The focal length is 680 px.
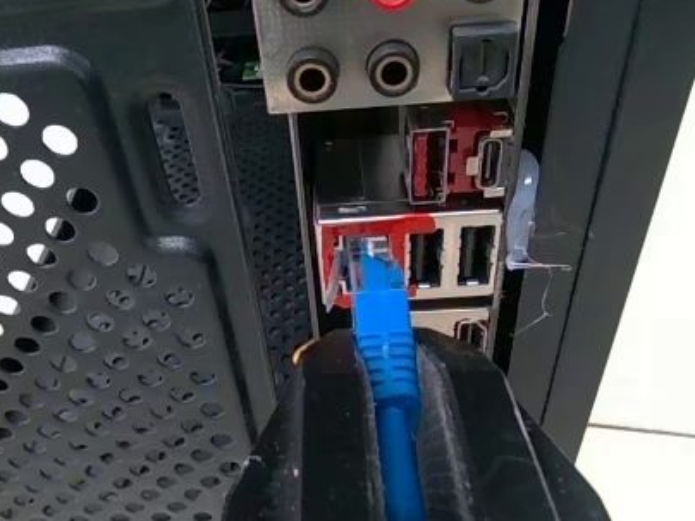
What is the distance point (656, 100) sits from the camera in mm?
95

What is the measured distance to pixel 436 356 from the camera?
0.09 meters

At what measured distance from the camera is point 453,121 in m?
0.10

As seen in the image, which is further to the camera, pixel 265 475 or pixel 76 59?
pixel 76 59

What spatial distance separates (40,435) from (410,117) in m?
0.09

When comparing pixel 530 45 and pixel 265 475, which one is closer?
pixel 265 475

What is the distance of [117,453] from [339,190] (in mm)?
71

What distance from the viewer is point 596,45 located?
91 millimetres

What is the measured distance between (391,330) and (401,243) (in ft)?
0.06

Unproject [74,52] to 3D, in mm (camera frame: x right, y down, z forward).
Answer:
(-35, -27, 86)

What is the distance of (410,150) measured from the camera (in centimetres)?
10.3

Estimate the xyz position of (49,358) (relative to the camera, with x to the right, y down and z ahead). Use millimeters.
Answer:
(-53, 17, 117)

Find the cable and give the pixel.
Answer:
(381, 341)

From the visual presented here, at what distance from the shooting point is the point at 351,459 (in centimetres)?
6.5

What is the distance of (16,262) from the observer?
0.11 metres

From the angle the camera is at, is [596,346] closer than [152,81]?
No

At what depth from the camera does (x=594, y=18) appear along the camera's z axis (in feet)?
0.29

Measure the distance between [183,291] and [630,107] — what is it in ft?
0.24
